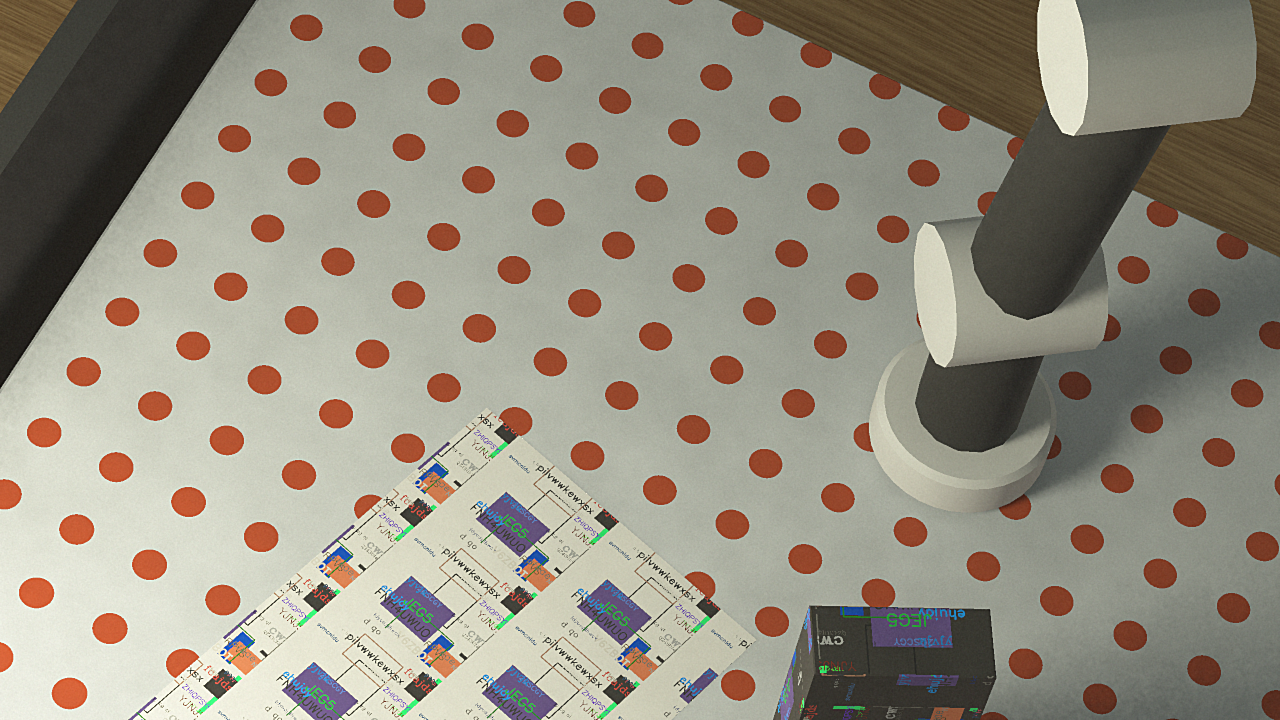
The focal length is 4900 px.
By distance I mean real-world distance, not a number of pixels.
Distance (the point at (626,708), the point at (551,506)):
0.13 meters.
the point at (660,593) / the point at (1015,433) distance:
0.23 meters.
the point at (550,634) / the point at (262,71) distance:
0.41 meters.
sensor-to-point at (1015,433) distance:
2.82 meters.
the point at (127,538) camera distance:
2.75 meters.
